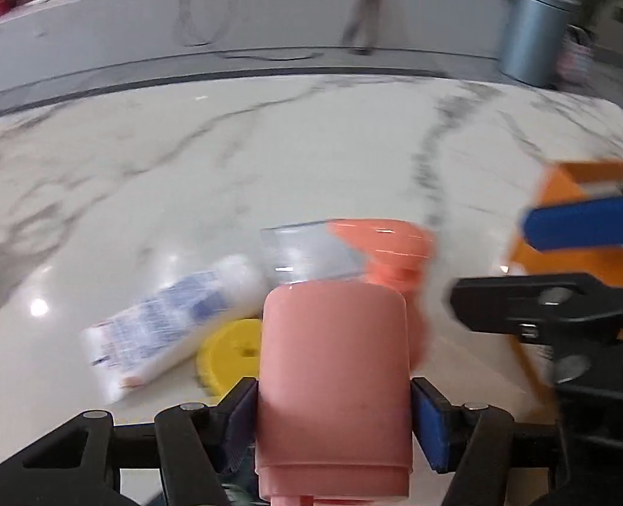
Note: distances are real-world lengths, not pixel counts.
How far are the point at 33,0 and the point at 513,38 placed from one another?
6.375ft

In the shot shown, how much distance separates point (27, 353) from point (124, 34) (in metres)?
1.525

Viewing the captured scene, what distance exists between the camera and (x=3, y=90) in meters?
1.416

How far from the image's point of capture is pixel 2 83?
1.394m

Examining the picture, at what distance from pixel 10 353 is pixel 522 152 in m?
0.494

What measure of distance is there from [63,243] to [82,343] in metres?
0.101

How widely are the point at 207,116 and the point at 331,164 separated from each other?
15.2cm

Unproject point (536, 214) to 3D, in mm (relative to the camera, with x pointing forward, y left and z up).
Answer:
(161, -89, 16)

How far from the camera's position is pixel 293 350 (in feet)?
0.443

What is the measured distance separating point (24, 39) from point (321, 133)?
62.40 inches

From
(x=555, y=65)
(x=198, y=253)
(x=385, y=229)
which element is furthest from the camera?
(x=555, y=65)

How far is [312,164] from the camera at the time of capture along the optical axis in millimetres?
388

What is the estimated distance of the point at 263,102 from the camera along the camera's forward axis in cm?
46.4

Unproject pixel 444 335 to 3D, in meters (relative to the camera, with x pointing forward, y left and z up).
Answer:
(0.273, -0.085, -0.052)

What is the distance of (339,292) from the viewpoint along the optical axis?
140 millimetres

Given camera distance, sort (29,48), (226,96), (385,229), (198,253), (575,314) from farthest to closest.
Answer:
(29,48), (226,96), (198,253), (385,229), (575,314)

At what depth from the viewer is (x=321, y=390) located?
0.417ft

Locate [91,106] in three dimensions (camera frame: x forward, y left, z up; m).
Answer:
(0.467, 0.264, 0.177)

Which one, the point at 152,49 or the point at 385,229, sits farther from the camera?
the point at 152,49

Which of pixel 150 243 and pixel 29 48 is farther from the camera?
pixel 29 48

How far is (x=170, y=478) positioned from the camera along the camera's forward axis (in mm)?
68

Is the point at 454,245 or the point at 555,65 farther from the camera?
the point at 555,65

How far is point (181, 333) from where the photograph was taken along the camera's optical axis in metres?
0.246
